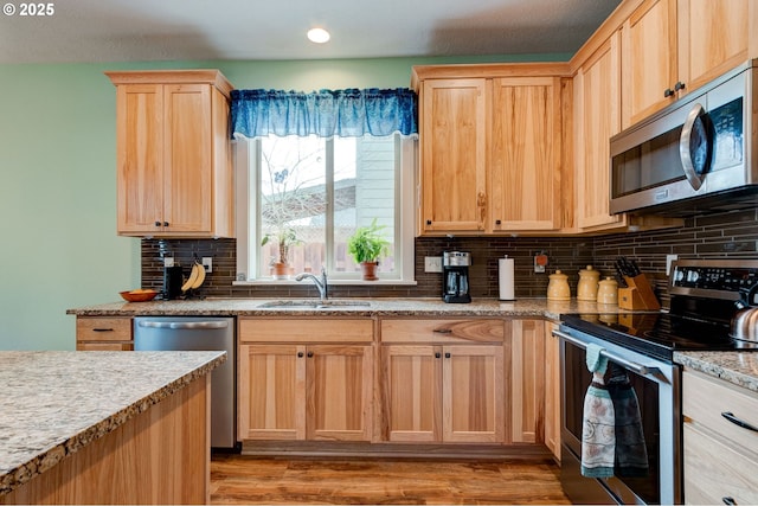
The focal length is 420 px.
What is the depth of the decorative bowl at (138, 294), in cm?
277.5
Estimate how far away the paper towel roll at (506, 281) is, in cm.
275.8
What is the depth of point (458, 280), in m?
2.688
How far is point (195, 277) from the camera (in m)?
2.912
